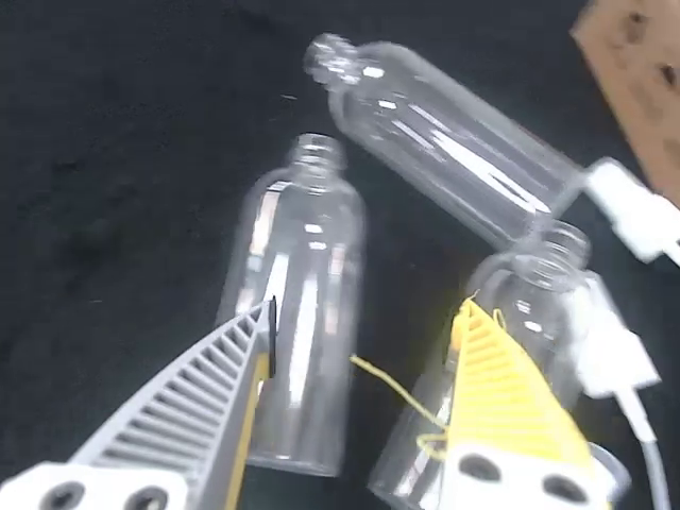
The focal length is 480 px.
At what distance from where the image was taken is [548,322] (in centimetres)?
16.9

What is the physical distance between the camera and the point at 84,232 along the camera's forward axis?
0.621 ft

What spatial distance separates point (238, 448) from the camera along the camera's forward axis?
95 mm

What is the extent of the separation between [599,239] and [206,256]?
0.544 ft

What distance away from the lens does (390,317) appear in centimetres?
18.4

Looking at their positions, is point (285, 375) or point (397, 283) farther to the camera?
point (397, 283)

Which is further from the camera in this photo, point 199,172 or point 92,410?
point 199,172

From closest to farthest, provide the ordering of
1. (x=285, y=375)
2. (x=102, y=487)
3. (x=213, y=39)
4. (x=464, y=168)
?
(x=102, y=487)
(x=285, y=375)
(x=464, y=168)
(x=213, y=39)

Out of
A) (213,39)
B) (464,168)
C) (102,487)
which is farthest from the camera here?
(213,39)

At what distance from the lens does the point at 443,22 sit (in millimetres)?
257

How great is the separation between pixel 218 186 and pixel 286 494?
0.392 feet

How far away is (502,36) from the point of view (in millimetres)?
256

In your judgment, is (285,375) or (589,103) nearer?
(285,375)

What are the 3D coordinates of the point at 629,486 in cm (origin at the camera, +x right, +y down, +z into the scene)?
(10.5, 8.2, 16.6)

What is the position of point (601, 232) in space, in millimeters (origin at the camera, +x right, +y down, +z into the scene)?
(119, -7, 210)

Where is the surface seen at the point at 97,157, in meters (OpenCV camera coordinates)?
(-0.096, -0.038, 0.203)

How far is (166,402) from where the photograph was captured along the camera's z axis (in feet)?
0.307

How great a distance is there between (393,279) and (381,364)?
0.113 feet

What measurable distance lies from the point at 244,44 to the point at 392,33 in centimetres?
7.6

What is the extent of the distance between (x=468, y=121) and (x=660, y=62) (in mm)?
105

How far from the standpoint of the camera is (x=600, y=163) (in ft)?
0.750

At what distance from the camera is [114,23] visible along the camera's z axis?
0.233 m

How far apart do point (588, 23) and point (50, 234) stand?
277 millimetres
